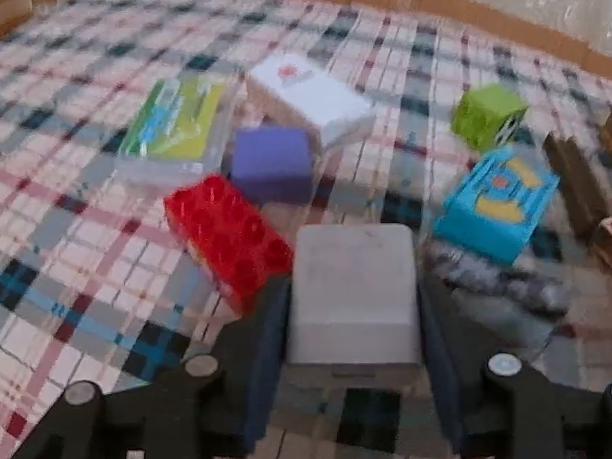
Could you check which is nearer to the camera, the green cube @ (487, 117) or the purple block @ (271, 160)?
The purple block
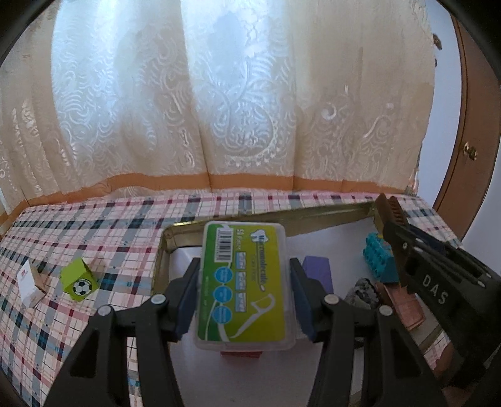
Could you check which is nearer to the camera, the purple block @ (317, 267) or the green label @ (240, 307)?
The green label
